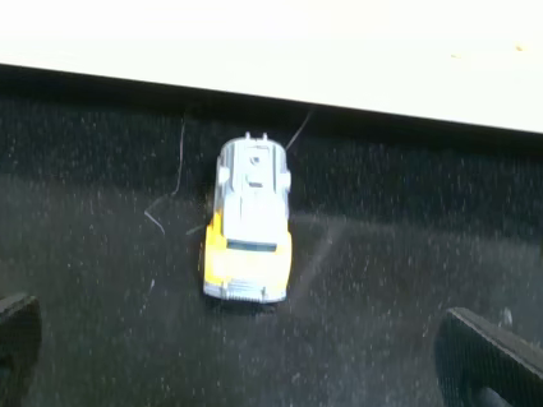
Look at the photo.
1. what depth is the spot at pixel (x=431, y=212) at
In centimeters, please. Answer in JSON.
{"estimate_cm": 37}
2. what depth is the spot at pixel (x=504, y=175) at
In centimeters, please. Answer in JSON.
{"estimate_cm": 41}
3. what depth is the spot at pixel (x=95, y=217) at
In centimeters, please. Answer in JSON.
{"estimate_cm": 31}
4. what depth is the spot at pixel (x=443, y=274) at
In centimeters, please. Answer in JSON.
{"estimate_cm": 34}
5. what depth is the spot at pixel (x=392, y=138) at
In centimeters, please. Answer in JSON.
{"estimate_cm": 41}
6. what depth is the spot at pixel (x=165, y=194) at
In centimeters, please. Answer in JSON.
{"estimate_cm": 33}
